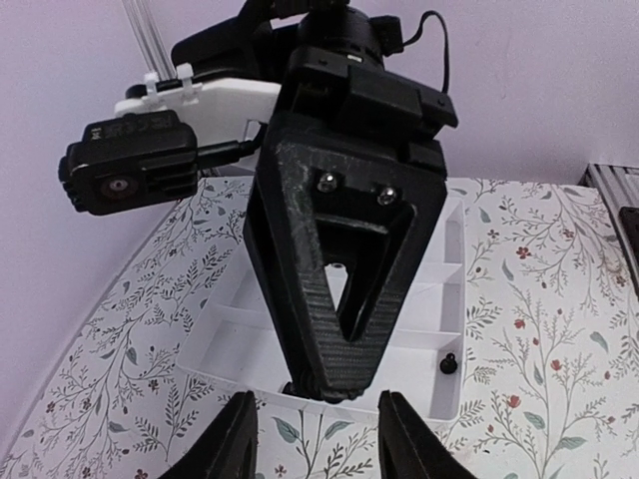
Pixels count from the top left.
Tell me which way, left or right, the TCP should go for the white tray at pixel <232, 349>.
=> Left
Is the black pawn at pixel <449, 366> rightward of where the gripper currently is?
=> Yes
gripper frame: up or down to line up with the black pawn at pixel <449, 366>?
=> Down
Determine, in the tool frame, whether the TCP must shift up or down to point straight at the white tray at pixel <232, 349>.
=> Down
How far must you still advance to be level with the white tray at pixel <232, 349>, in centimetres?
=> ~19.3 centimetres
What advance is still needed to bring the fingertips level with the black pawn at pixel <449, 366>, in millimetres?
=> ~132 millimetres
